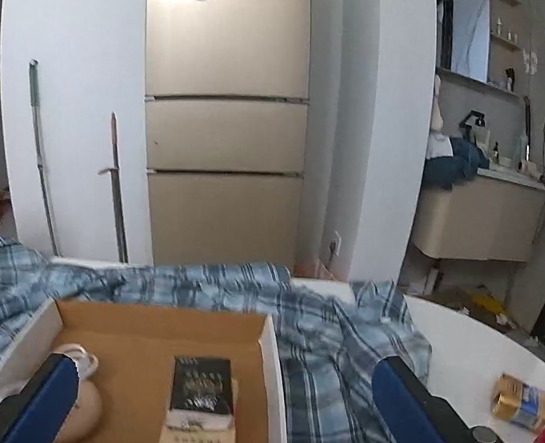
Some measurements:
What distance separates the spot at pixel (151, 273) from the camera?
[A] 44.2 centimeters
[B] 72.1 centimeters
A
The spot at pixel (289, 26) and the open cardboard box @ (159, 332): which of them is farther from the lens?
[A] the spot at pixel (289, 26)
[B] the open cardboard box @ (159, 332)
A
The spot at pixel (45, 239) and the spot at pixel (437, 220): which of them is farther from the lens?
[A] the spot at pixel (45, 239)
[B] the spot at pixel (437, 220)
A
